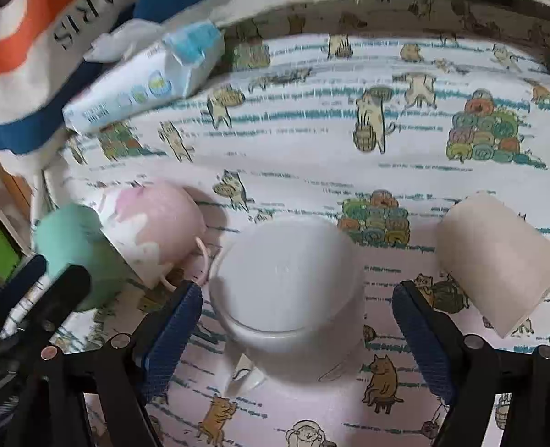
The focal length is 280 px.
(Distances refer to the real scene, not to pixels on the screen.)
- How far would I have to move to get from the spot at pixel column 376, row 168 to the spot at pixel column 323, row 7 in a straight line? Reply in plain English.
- It comes to 22.3cm.
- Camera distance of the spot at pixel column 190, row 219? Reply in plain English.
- Roughly 27.3cm.
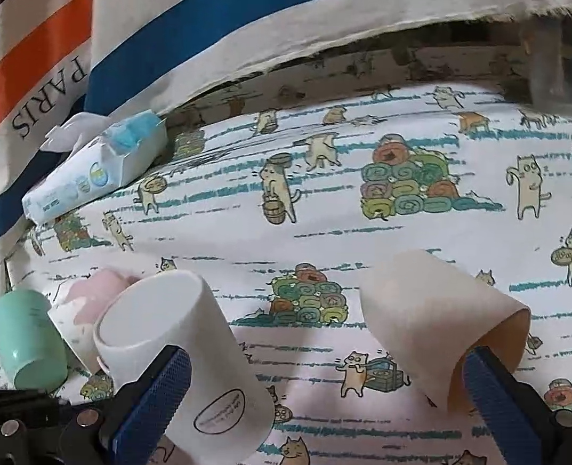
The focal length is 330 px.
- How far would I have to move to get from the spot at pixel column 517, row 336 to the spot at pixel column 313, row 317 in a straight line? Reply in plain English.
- It comes to 17.8cm.
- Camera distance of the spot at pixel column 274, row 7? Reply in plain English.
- Roughly 23.2cm.
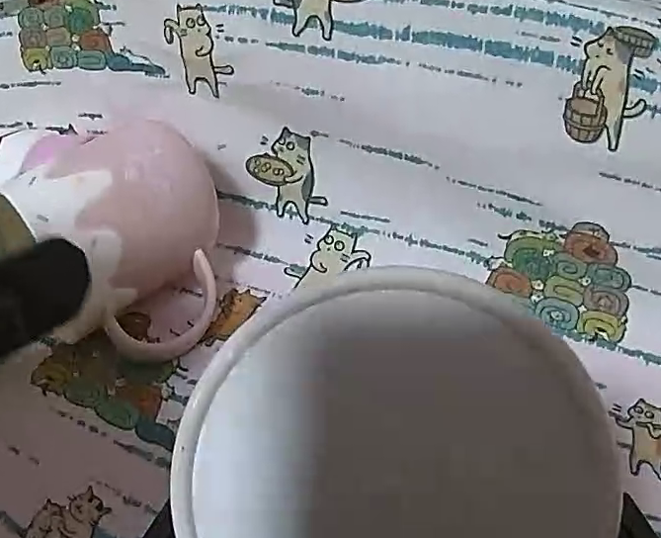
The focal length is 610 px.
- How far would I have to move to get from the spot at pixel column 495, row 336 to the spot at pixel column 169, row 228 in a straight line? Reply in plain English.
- It comes to 20.5cm.
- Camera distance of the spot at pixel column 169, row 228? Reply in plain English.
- Roughly 27.2cm.
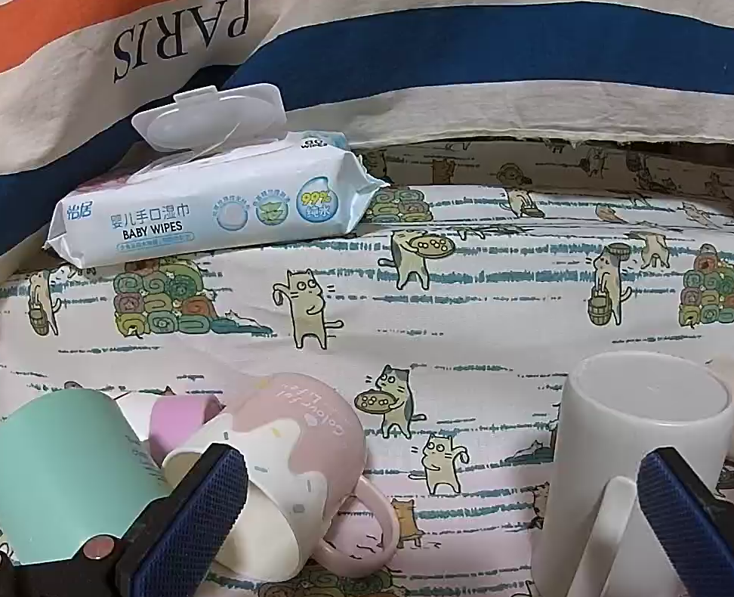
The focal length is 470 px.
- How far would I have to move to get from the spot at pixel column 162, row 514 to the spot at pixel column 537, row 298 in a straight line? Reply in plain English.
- It comes to 25.7cm.
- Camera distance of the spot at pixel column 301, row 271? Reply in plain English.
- Roughly 27.9cm.
